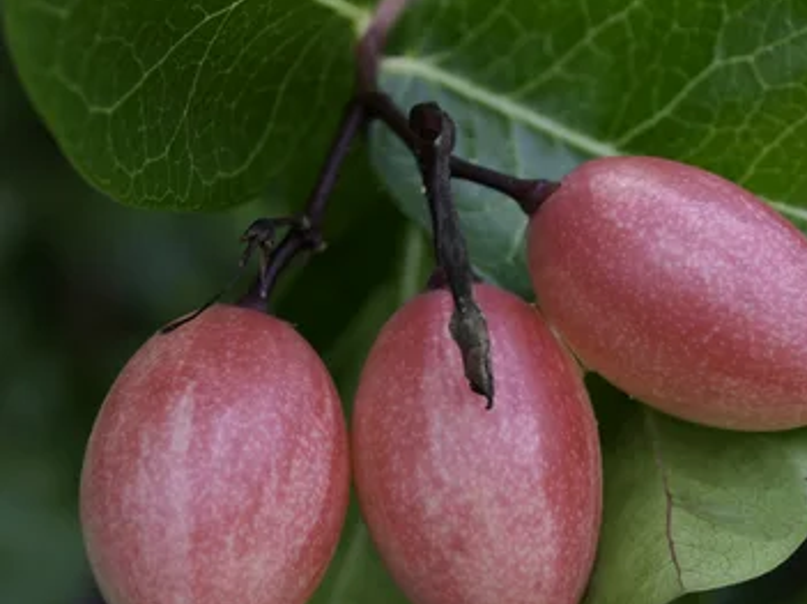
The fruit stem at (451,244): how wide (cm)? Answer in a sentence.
The estimated width of the fruit stem at (451,244) is 0.2 cm.
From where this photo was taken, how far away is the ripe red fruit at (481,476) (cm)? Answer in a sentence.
The camera is separated from the ripe red fruit at (481,476) by 13.8 cm.
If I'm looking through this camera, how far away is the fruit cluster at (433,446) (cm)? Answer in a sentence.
The estimated depth of the fruit cluster at (433,446) from the camera is 13.9 cm.
